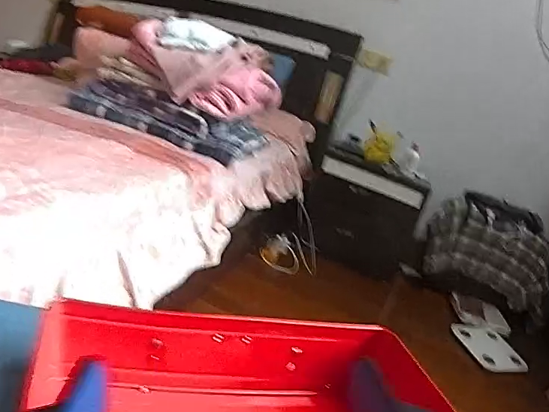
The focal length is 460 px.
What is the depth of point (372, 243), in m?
1.96
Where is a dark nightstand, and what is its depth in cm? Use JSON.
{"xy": [366, 209], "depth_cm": 192.4}
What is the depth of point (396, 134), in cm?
191.2
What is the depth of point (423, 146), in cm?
213.3
